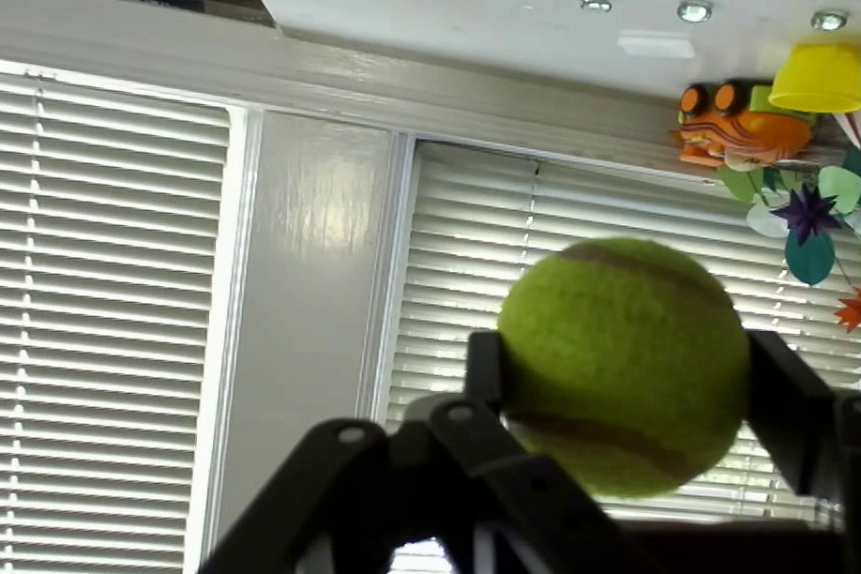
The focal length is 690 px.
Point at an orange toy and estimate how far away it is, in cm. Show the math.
Position in the image: (759, 132)
Edge pixels: (680, 125), (814, 120)
Size in pixels = sqrt((814 - 680)^2 + (125 - 120)^2) = 134 px
Actual size: about 11.6 cm
Distance = focal length * actual size / size in pixels = 690 * 11.6 / 134 = 59.7 cm
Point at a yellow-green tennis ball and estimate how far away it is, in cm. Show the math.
Position in the image: (626, 341)
Edge pixels: (623, 239), (623, 496)
Size in pixels = 496 - 239 = 257 px
Actual size: about 5.8 cm
Distance = focal length * actual size / size in pixels = 690 * 5.8 / 257 = 15.6 cm
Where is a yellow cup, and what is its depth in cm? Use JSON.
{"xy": [821, 79], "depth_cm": 44.3}
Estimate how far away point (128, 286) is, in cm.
70.5
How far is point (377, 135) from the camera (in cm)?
71.9
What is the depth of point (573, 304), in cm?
14.8
